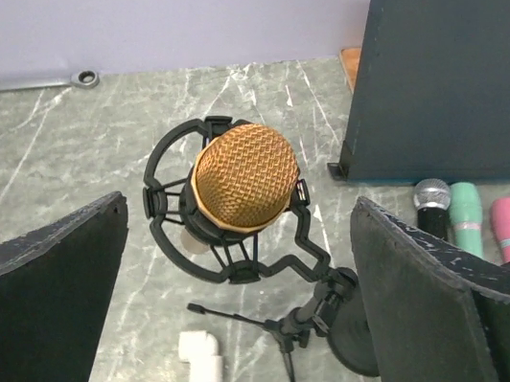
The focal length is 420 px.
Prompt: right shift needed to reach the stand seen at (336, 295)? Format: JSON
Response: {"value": true}

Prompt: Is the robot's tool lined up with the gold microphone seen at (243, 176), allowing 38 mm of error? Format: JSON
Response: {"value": true}

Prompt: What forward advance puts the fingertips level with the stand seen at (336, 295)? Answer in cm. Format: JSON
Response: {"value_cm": 0.6}

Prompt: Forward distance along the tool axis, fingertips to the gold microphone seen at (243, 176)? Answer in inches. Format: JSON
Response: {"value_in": 0.9}

